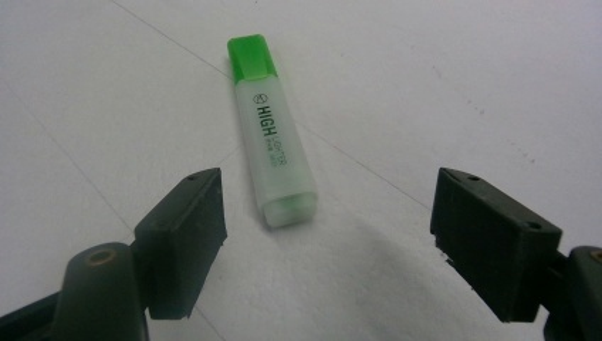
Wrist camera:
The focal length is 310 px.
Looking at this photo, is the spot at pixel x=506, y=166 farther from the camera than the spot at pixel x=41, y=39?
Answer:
no
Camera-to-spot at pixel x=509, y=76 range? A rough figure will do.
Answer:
183 mm
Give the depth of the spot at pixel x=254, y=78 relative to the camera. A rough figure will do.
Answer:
163 mm
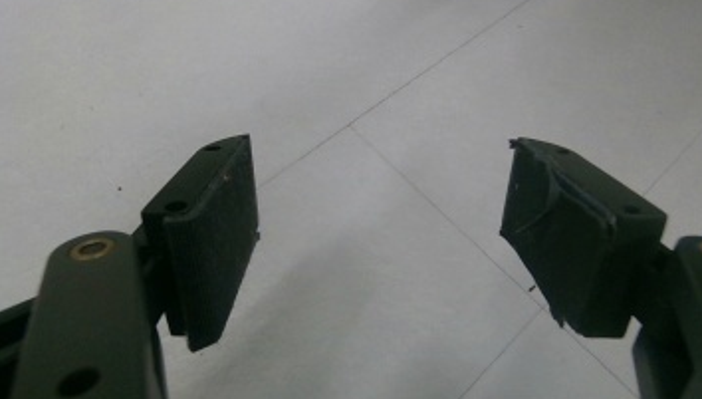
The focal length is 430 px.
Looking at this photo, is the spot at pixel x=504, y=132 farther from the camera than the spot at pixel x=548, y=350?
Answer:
yes
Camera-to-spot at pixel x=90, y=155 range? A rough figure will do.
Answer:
156 mm
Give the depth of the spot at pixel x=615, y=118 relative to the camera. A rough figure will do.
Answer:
168 mm
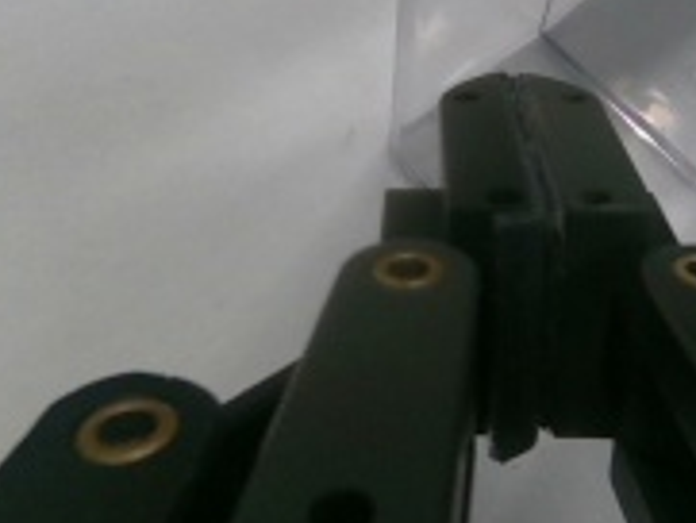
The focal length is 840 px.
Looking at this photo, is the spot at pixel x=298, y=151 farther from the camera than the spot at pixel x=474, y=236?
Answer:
yes
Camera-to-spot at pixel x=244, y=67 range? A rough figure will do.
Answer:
158 mm
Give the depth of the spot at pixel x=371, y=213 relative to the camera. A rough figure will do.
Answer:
145 mm
